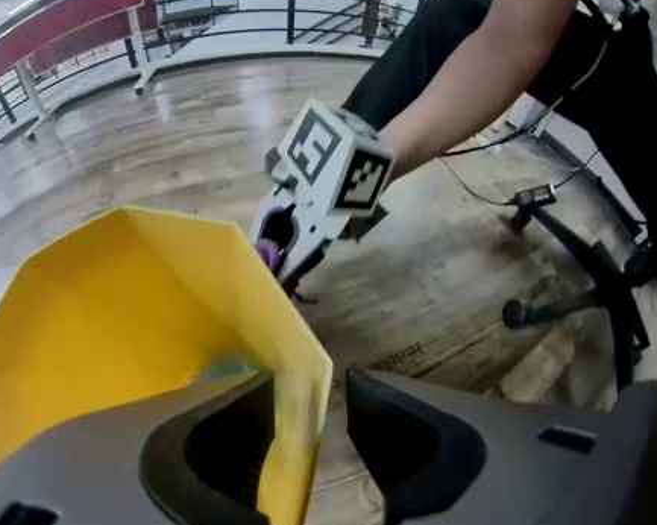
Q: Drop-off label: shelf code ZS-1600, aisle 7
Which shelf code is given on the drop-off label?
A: The shelf code is ZS-1600.
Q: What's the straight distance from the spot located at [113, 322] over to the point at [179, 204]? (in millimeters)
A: ~478 millimeters
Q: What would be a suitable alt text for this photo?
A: A wrist-level view of gripper jaws at a yellow container, while a person's arm works a second gripper with black-and-white markers over a wood-look floor.
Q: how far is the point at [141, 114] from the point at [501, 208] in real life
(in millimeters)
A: ~1603 millimeters
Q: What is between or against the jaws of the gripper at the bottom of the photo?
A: The edge of a yellow, open container is at the jaws.
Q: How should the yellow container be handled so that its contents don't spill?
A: Grip it firmly by its rim and keep it upright with the opening facing up.
